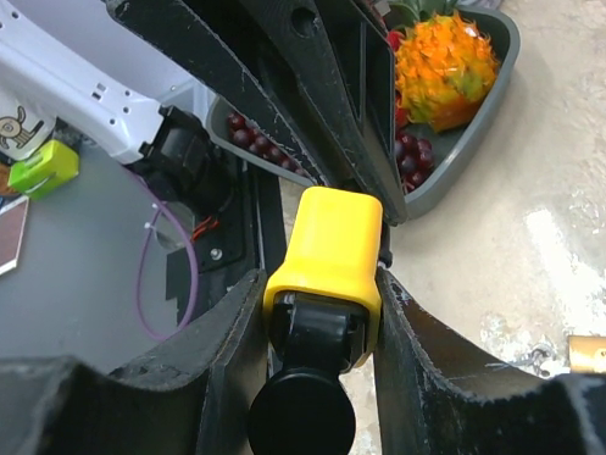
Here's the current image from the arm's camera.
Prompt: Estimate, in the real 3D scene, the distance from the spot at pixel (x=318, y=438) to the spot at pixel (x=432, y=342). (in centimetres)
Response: 3.1

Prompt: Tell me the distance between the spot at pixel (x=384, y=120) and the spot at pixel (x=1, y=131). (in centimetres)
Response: 78.2

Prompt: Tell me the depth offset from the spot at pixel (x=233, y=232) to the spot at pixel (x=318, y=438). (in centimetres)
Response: -48.7

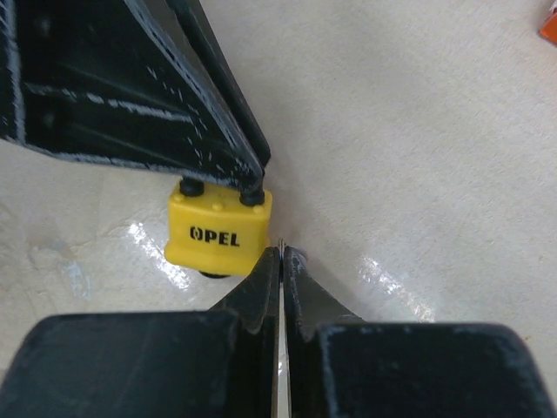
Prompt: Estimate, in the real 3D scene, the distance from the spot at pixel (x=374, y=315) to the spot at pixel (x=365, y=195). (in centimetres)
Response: 6.1

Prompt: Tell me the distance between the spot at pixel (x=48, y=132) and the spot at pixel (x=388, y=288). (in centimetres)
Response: 15.7

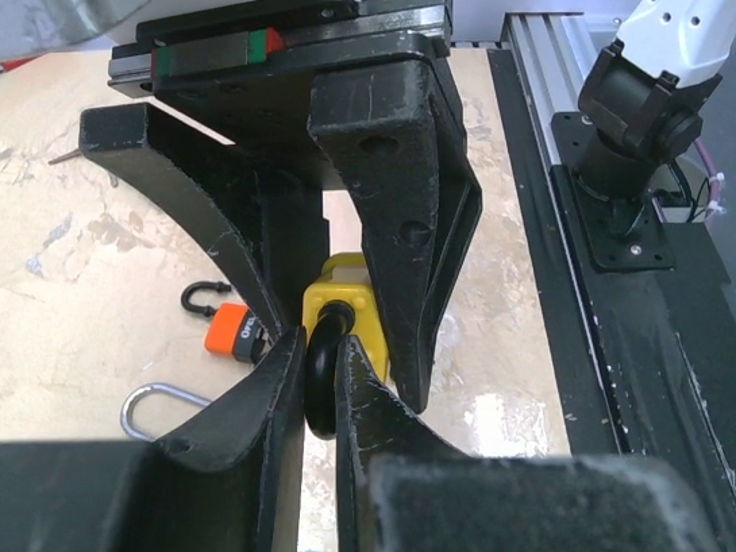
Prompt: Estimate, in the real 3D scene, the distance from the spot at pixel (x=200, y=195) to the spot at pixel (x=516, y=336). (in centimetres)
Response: 35.4

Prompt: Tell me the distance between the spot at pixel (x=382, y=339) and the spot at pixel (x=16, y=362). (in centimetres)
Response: 39.3

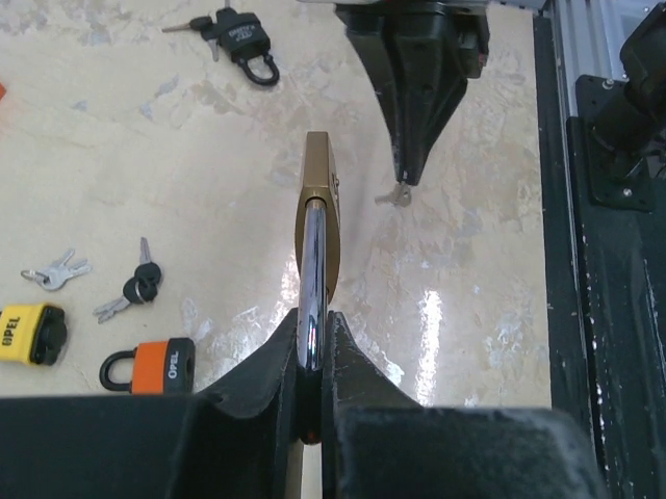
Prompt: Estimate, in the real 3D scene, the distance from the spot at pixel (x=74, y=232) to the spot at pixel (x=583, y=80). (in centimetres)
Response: 61.5

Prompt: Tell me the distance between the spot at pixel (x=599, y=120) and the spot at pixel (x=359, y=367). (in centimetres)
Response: 50.9

